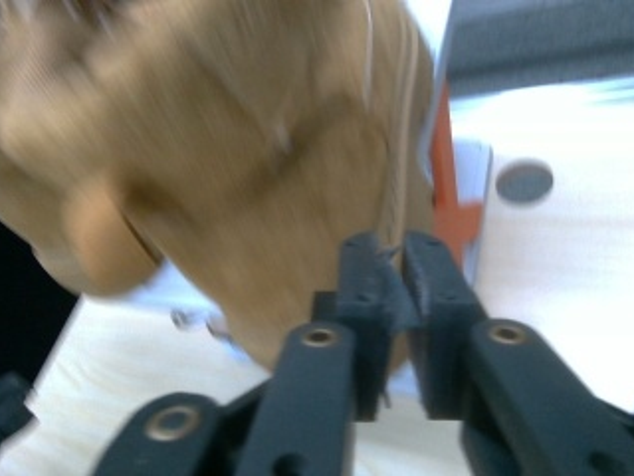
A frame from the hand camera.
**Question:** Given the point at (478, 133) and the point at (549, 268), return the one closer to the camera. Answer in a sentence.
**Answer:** For the point at (478, 133) versus the point at (549, 268), closer to the camera is the point at (549, 268).

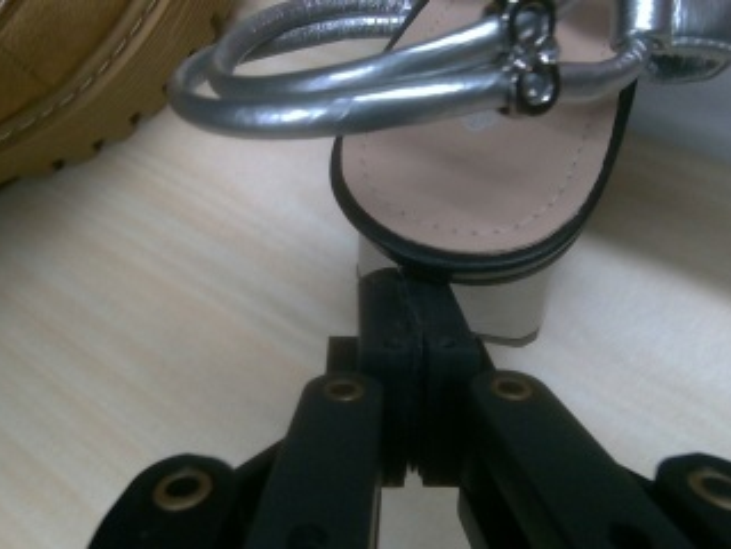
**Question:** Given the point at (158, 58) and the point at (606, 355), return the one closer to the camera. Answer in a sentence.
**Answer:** For the point at (158, 58) versus the point at (606, 355), closer to the camera is the point at (606, 355).

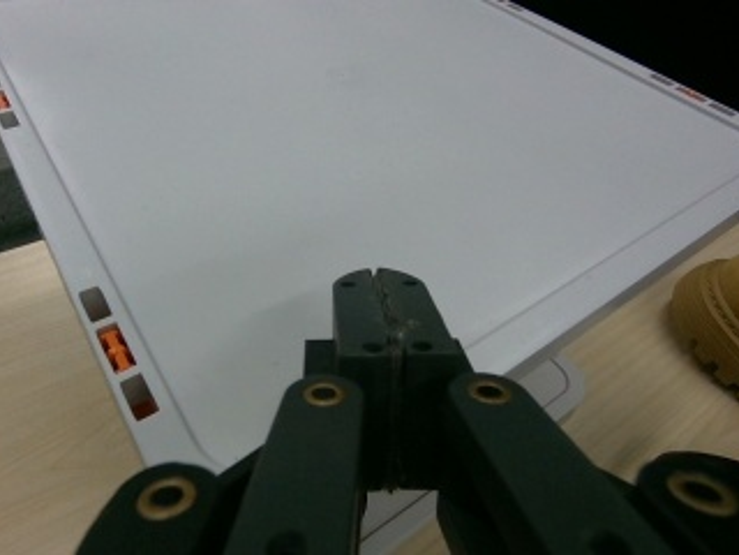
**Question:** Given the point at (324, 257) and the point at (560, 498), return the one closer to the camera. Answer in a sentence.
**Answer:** For the point at (324, 257) versus the point at (560, 498), closer to the camera is the point at (560, 498).

